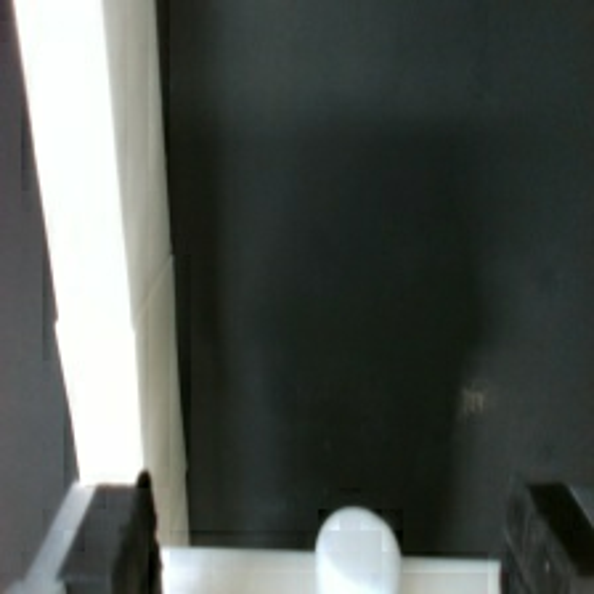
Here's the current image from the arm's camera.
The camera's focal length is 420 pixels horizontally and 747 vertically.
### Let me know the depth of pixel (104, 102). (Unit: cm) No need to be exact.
10

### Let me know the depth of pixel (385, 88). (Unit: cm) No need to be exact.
12

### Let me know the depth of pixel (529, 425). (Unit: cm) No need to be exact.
14

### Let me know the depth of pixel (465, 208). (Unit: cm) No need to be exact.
13

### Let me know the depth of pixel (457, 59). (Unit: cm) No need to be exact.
12

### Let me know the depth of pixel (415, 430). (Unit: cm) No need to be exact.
15

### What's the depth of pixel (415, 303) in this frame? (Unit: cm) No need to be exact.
14

